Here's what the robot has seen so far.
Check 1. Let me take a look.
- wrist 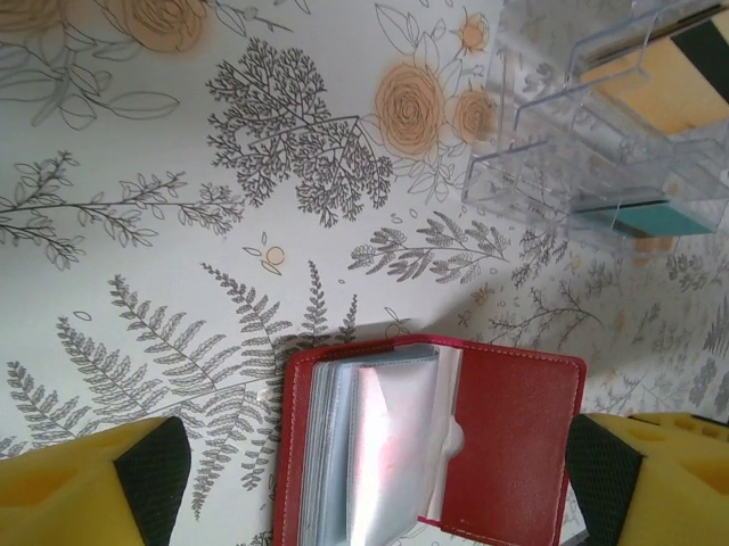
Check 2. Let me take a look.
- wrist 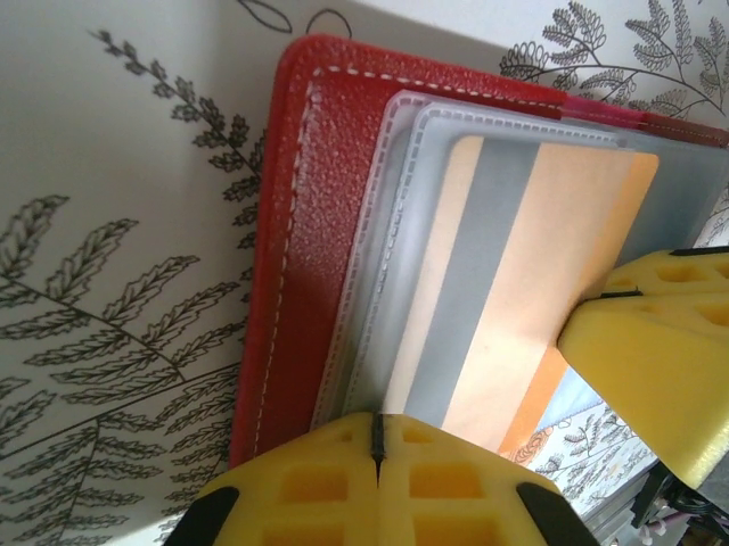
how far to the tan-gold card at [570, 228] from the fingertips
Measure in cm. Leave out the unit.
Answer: 5.9
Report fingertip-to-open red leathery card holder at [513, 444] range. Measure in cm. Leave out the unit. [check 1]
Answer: 15.3
